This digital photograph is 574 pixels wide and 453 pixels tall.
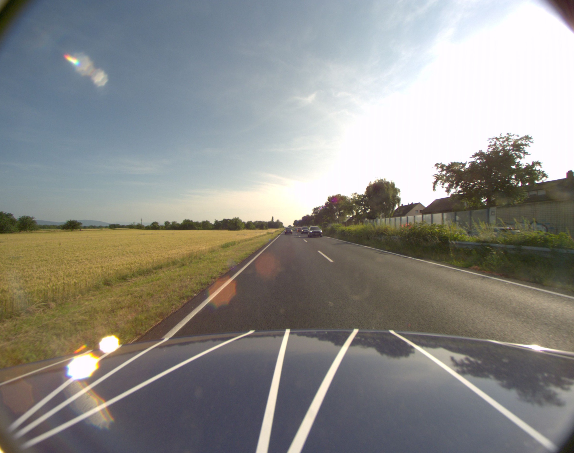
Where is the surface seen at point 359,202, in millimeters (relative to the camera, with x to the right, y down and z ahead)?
(20643, -7423, 58126)

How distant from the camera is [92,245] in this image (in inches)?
900

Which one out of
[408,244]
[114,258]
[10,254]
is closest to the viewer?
[408,244]

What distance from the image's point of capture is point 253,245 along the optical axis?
62.3 feet

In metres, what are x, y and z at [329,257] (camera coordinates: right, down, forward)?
(2.19, 1.51, 10.72)

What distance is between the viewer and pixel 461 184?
93.7 ft

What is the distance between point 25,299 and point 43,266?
606 centimetres

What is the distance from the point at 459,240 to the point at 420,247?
232cm

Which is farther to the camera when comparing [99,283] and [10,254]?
[10,254]

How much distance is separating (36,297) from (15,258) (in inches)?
521

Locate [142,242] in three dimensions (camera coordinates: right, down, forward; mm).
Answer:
(-18860, 1808, 26190)

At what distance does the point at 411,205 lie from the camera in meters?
71.5

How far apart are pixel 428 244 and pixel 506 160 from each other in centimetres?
2530

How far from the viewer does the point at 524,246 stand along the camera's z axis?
6696 millimetres

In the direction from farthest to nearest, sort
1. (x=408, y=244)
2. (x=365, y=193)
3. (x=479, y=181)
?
(x=365, y=193), (x=479, y=181), (x=408, y=244)

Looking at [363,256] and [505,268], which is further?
[363,256]

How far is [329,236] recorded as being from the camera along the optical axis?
31.0 m

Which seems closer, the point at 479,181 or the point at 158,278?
the point at 158,278

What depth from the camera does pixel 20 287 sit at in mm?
6537

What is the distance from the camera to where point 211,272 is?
7.86 m

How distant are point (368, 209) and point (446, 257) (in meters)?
57.6

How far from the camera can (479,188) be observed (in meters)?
26.1

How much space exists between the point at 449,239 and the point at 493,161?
25.6 metres
